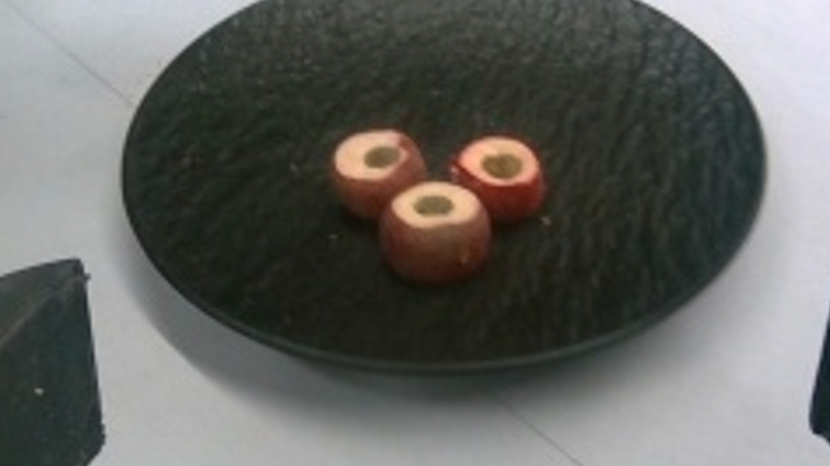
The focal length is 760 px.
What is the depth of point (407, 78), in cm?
29.3
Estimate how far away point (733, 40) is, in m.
0.317
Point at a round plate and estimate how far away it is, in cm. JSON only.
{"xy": [450, 50], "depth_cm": 30.2}
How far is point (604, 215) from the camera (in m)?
0.232
